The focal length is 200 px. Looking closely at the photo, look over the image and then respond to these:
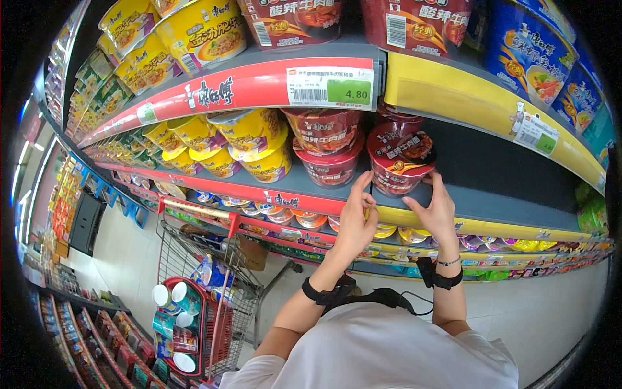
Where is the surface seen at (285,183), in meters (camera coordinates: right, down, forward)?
(-0.074, -0.025, 0.452)

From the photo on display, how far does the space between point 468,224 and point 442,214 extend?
125 mm

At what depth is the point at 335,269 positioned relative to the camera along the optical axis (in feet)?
1.071

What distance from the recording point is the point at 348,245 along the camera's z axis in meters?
0.322

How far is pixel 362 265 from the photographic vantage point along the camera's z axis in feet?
3.604

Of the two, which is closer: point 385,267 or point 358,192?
point 358,192

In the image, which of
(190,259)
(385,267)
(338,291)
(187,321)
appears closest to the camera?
(338,291)

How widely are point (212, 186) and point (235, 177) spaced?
0.297 ft

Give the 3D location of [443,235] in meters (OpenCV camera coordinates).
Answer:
(0.224, 0.074, 0.301)

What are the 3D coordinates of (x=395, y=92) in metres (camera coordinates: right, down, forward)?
(0.069, -0.091, 0.152)

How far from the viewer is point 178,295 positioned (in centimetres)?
58.2

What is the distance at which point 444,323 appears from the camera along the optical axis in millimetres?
286

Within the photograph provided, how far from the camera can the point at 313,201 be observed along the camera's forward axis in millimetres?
431

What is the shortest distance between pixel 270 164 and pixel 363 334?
13.78 inches

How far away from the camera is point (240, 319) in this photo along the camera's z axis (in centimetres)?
84.1

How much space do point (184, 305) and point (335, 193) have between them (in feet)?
2.420

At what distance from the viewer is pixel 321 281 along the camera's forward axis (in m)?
0.330

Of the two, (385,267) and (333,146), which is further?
(385,267)

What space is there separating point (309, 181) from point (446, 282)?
36.2cm

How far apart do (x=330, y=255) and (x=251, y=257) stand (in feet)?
2.146

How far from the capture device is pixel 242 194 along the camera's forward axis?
1.575 feet

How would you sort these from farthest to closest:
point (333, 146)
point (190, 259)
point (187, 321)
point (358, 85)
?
1. point (190, 259)
2. point (187, 321)
3. point (333, 146)
4. point (358, 85)

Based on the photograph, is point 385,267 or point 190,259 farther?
point 385,267
